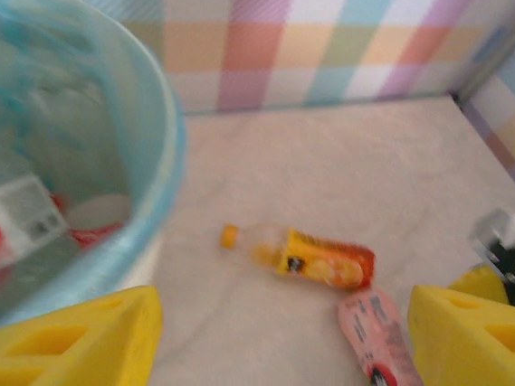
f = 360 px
<question>are my fingertips left of the orange-label juice bottle at [338, 264]? Answer yes or no.</question>
<answer>yes</answer>
<question>The gripper should line up with the pink bottle at [368, 314]; which way should it move sideways?</question>
<answer>right</answer>
